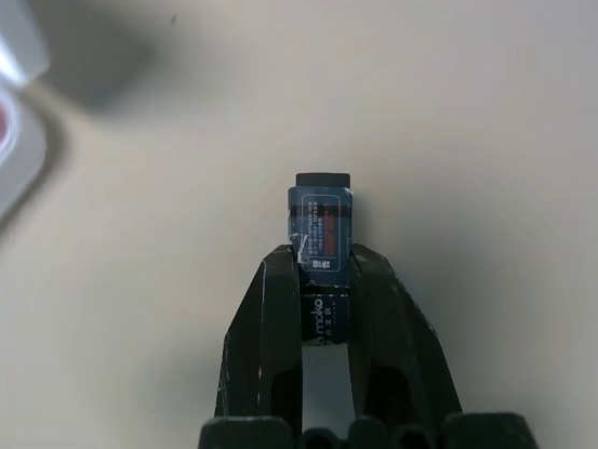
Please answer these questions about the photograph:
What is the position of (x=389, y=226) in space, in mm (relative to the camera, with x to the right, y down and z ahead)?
(29, 1, 139)

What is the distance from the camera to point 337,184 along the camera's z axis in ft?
0.371

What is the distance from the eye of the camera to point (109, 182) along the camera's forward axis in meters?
0.133

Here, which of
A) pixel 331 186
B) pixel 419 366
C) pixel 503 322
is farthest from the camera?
pixel 503 322

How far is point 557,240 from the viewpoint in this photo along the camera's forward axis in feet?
0.466

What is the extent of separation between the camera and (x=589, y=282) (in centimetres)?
14.1

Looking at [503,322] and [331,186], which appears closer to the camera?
[331,186]

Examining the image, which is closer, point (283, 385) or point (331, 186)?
point (283, 385)

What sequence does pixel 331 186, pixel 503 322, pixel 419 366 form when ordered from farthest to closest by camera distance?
1. pixel 503 322
2. pixel 331 186
3. pixel 419 366

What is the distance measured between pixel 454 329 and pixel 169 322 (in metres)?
0.089

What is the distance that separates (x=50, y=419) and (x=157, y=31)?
0.418ft

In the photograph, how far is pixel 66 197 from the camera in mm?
131

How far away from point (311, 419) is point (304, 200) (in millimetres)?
67

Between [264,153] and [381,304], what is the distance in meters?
0.068

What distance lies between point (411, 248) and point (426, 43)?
0.237 ft

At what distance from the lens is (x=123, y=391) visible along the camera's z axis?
12.0cm

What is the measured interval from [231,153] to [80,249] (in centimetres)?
5.5

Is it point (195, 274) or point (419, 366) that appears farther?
point (195, 274)

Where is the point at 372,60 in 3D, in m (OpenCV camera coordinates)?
(0.025, -0.056, 0.148)

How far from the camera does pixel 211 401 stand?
0.402 ft

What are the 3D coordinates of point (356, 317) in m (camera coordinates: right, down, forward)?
(0.013, 0.022, 0.100)

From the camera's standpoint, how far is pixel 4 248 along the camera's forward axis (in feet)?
0.411

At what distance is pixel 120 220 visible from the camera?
13.1cm
